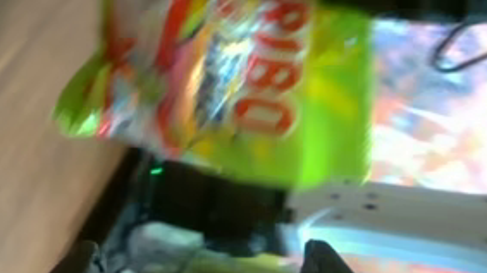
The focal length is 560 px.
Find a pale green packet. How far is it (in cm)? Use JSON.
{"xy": [224, 79], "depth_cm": 23.5}
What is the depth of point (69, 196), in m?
0.449
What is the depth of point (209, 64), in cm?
23.5
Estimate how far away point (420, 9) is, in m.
0.210
